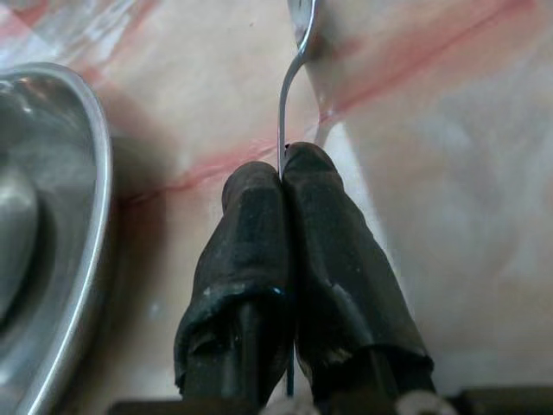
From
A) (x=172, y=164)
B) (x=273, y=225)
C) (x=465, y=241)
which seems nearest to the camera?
(x=273, y=225)

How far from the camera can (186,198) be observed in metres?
0.130

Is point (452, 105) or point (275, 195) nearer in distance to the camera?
point (275, 195)

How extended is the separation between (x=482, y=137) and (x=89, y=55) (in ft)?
0.781

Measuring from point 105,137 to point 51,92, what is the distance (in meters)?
0.052

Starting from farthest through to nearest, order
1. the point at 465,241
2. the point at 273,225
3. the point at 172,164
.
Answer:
the point at 172,164, the point at 465,241, the point at 273,225

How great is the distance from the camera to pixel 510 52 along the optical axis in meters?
0.107

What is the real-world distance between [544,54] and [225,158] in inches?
4.19

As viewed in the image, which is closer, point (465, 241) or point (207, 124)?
point (465, 241)

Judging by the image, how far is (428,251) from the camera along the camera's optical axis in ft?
0.306

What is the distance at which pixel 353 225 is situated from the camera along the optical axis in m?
0.063

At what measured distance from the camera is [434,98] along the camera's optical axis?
0.111 m

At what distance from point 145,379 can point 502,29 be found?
0.498ft

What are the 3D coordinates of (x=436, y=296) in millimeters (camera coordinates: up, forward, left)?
(-24, 88, -41)

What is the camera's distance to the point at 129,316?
0.364 ft

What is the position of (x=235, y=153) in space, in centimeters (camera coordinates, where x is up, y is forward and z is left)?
(1.8, 13.1, 1.5)

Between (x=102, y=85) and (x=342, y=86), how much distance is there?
150mm

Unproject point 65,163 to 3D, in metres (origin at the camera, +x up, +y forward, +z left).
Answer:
(0.017, 0.151, 0.090)

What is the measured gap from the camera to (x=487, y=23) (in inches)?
4.50

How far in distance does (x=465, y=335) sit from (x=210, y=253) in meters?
0.064

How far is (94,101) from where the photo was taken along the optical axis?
13.3cm

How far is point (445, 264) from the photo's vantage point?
0.296ft

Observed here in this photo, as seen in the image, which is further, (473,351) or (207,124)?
(207,124)
